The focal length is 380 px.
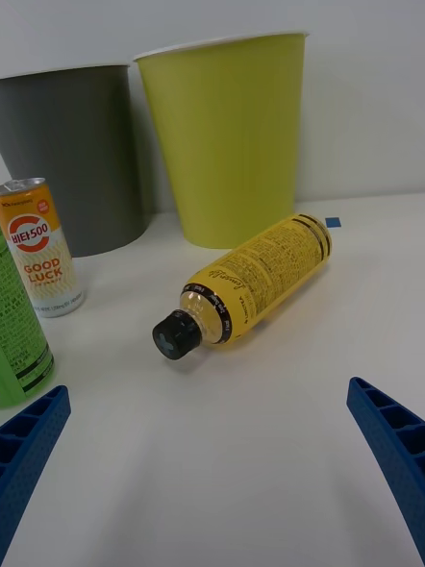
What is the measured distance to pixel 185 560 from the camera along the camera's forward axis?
0.579 ft

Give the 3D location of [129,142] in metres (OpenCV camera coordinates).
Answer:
(-0.113, -0.192, 0.512)

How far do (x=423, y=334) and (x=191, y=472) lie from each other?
0.679 feet

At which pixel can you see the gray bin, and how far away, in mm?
[76, 167], 467 mm

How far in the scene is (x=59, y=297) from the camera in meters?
0.378

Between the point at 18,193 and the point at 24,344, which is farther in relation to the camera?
the point at 18,193

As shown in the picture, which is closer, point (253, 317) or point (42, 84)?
point (253, 317)

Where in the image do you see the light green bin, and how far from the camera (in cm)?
(230, 138), 41.3 cm

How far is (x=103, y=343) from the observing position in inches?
13.36

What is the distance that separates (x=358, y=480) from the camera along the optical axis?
0.201 m

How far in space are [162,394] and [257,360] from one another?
77mm

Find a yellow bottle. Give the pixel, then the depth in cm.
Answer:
(263, 275), 30.6 cm

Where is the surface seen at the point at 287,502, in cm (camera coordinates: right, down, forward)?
(3.9, 11.4, 19.5)

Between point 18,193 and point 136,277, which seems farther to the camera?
point 136,277

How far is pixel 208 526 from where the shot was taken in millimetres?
189

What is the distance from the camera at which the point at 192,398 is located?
10.54 inches

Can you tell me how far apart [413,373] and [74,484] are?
23.3 cm

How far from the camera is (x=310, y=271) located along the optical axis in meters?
0.353

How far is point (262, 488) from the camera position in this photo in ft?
0.666

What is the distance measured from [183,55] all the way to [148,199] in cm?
29.4

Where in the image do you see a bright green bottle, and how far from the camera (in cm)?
(5, 321), 25.6 cm
